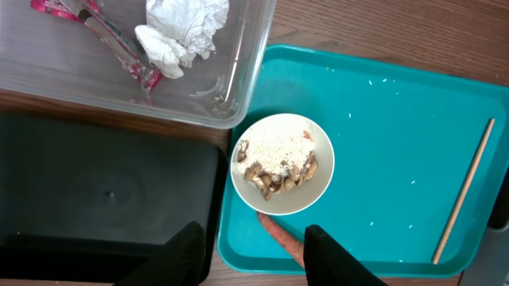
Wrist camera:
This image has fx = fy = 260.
### Find the true width of the bowl near (290, 202). (in cm)
12.2

### What is the distance between the camera and the white tissue in cm?
24.9

### Please give distance of the teal tray near (402, 116) from the bowl near (290, 202). (in cm)
19.4

